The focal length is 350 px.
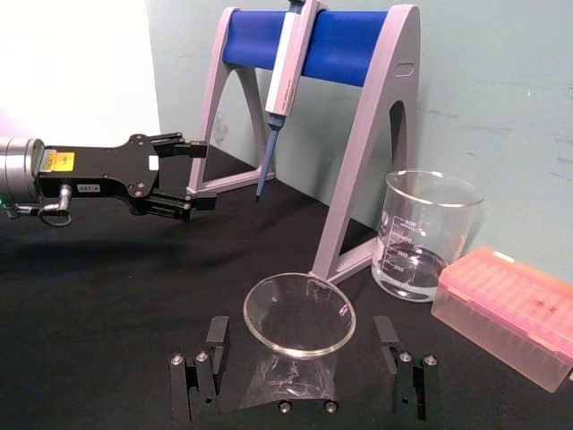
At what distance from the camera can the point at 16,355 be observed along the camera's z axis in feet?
0.937

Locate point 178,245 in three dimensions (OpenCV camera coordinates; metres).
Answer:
(-0.133, 0.037, 0.443)

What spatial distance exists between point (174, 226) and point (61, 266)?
0.463 feet

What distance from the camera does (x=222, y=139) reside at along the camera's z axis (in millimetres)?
785

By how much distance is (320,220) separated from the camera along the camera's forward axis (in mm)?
525

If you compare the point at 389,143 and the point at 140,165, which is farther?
the point at 389,143

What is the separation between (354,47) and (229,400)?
33.2 cm

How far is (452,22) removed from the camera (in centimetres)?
36.0

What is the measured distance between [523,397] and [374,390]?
11.9 centimetres

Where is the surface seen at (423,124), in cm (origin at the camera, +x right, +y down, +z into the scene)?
(16.4, -10.7, 41.3)

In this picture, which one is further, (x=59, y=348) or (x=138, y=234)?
(x=138, y=234)

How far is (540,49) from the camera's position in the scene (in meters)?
0.311

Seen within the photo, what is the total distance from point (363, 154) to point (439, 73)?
5.71 inches

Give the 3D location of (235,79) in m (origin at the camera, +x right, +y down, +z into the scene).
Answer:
(-0.096, -0.266, 0.689)

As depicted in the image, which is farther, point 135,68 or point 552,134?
point 135,68

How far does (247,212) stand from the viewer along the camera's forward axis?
533 mm

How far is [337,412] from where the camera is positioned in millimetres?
104

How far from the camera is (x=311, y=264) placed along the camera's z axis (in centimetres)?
42.2

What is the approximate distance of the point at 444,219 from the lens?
325mm

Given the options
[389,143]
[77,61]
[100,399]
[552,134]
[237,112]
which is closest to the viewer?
[100,399]

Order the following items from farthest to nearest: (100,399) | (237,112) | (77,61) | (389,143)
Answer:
1. (77,61)
2. (237,112)
3. (389,143)
4. (100,399)

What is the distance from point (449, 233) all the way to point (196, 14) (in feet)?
2.258

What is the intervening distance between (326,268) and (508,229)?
19.7 cm
